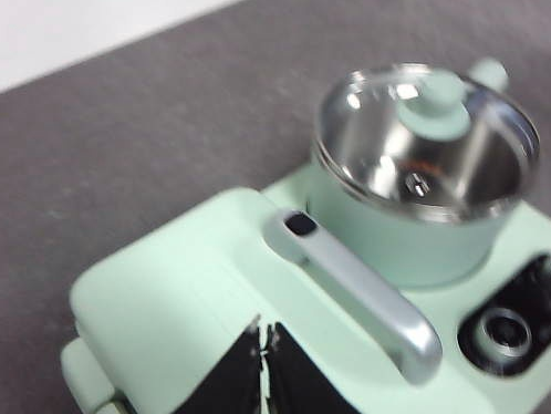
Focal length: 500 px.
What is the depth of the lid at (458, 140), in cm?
35.4
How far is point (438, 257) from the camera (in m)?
0.35
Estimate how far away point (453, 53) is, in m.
0.69
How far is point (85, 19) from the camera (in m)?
0.64
